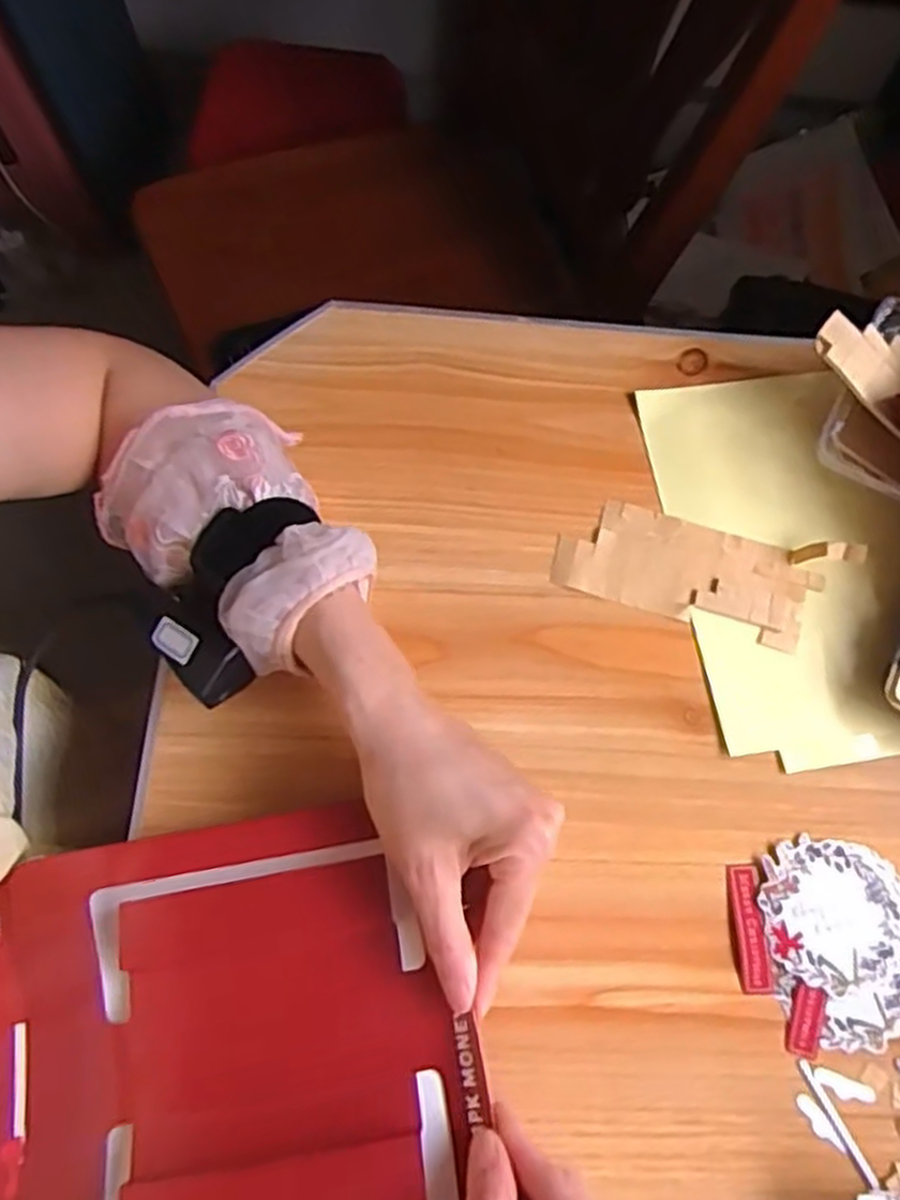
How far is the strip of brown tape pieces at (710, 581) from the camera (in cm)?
45.7
